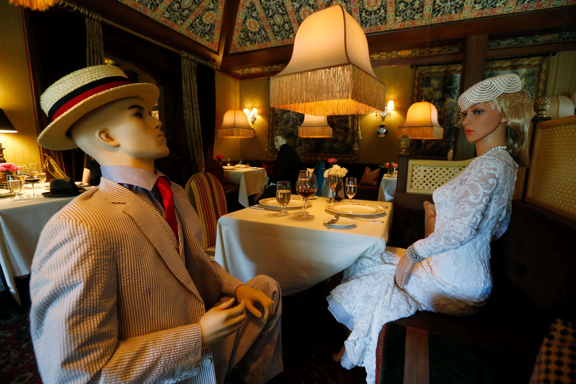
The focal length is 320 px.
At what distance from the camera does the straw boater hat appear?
It's about 0.86 m away.

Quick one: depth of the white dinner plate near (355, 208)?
Looks like 1.74 m.

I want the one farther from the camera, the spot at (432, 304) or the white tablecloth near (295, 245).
The white tablecloth near (295, 245) is farther.

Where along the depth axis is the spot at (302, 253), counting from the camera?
Approximately 1.47 m.

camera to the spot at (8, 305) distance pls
The depth is 1.93 m.

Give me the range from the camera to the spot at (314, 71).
Depth: 1.49 m.

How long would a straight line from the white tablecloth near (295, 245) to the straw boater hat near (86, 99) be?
My estimate is 0.98 m.

